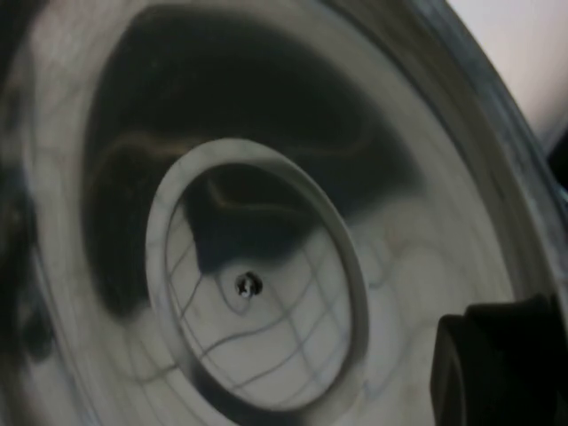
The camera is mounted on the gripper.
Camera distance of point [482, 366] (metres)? 0.087 meters
